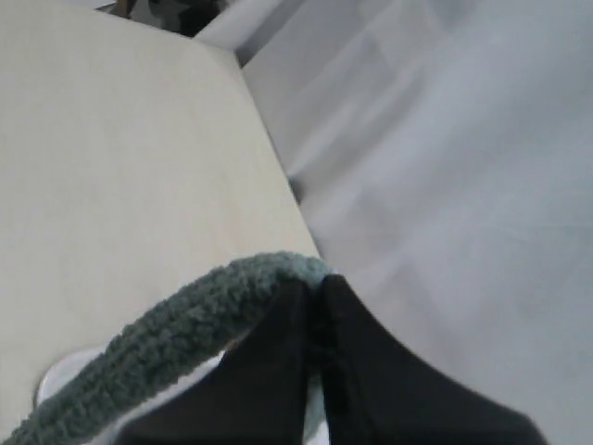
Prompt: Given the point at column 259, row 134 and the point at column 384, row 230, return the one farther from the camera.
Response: I'd go with the point at column 259, row 134.

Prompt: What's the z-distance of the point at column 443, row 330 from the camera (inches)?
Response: It's about 20.8in away.

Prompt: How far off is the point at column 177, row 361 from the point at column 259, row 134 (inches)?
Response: Roughly 23.9in.

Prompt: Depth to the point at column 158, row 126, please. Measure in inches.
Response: Roughly 22.4in from the viewpoint.

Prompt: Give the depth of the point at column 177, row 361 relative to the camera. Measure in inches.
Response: Roughly 4.5in from the viewpoint.

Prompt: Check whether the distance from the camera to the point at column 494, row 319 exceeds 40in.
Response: nope

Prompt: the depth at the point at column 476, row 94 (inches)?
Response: Depth: 19.5in.

